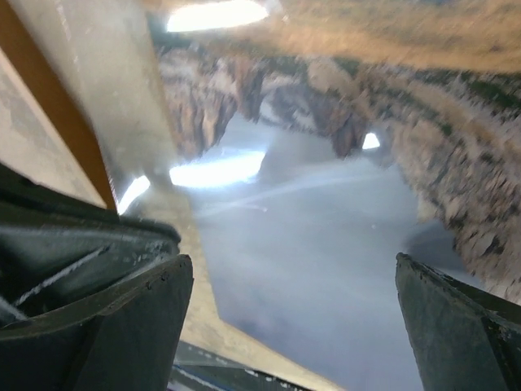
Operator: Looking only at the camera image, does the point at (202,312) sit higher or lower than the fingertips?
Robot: Lower
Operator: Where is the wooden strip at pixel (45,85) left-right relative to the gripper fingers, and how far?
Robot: 16.4 centimeters left
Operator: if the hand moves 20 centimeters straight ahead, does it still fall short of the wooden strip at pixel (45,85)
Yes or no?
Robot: No
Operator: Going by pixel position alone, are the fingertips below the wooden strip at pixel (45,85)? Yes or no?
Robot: Yes
